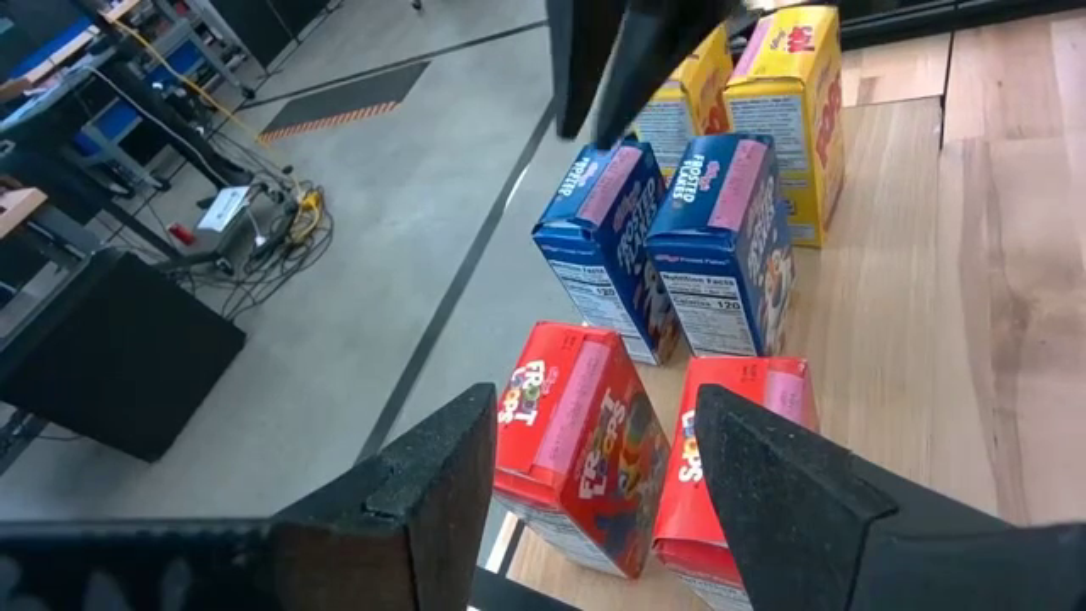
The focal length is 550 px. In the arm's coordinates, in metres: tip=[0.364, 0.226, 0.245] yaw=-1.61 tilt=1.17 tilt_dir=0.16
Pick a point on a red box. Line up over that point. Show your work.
Red box: at (771, 381)
Spot straight below the gripper: (700, 547)
Offset right in the picture ≈ 0.034 m
Offset up in the picture ≈ 0.045 m
Picture right, in the arm's axes = (cos(yaw), sin(yaw)) = (cos(-1.61), sin(-1.61)) = (-0.039, -0.999)
Picture up, in the arm's axes = (-sin(yaw), cos(yaw)) = (0.999, -0.039)
Move = offset right * picture right + offset up * picture up = 0.034 * (-0.039, -0.999) + 0.045 * (0.999, -0.039) = (0.044, -0.036) m
New position = tip + move = (0.364, 0.226) + (0.044, -0.036) = (0.408, 0.190) m
Distance to move = sqrt(0.044^2 + (-0.036)^2) = 0.057 m
Lined up before the move (within 0.02 m)? 0.057 >= 0.02, so no
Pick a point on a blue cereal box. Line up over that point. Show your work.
Blue cereal box: at (718, 235)
Spot straight below the gripper: (700, 547)
Offset right in the picture ≈ 0.033 m
Offset up in the picture ≈ 0.119 m
Picture right, in the arm's axes = (cos(yaw), sin(yaw)) = (cos(-1.61), sin(-1.61)) = (-0.039, -0.999)
Picture up, in the arm's axes = (-sin(yaw), cos(yaw)) = (0.999, -0.039)
Move = offset right * picture right + offset up * picture up = 0.033 * (-0.039, -0.999) + 0.119 * (0.999, -0.039) = (0.118, -0.038) m
New position = tip + move = (0.364, 0.226) + (0.118, -0.038) = (0.482, 0.188) m
Distance to move = sqrt(0.118^2 + (-0.038)^2) = 0.124 m
Lined up before the move (within 0.02 m)? 0.124 >= 0.02, so no
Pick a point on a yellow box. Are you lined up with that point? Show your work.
Yellow box: at (684, 112)
Spot straight below the gripper: (700, 547)
Offset right in the picture ≈ 0.039 m (measured in the arm's xy plane; from this camera angle, the point appears left of the landing spot)
Offset up in the picture ≈ 0.237 m
Picture right, in the arm's axes = (cos(yaw), sin(yaw)) = (cos(-1.61), sin(-1.61)) = (-0.039, -0.999)
Picture up, in the arm's axes = (-sin(yaw), cos(yaw)) = (0.999, -0.039)
Move = offset right * picture right + offset up * picture up = 0.039 * (-0.039, -0.999) + 0.237 * (0.999, -0.039) = (0.235, -0.048) m
New position = tip + move = (0.364, 0.226) + (0.235, -0.048) = (0.599, 0.178) m
Distance to move = sqrt(0.235^2 + (-0.048)^2) = 0.240 m
Lined up (within 0.02 m)? 0.240 >= 0.02, so no
